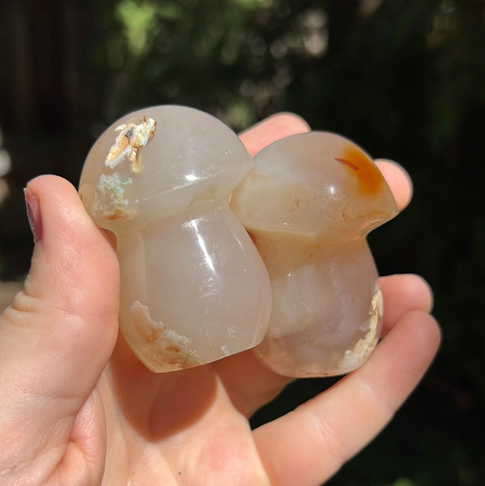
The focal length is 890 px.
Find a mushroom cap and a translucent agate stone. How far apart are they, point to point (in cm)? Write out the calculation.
Mushroom cap: at (160, 165), depth ≈ 20.5 cm
Translucent agate stone: at (179, 236), depth ≈ 20.8 cm
Gap in the image plane ≈ 1.7 cm
Depth gap = 20.8 − 20.5 = 0.3 cm
Total distance = √(gap in the image plane² + depth gap²) = √(1.7² + 0.3²) = 1.7 cm
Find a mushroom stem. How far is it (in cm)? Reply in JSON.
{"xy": [191, 289], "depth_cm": 20.6}
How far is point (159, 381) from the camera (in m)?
0.24
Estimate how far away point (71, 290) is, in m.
0.20
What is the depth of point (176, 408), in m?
0.24
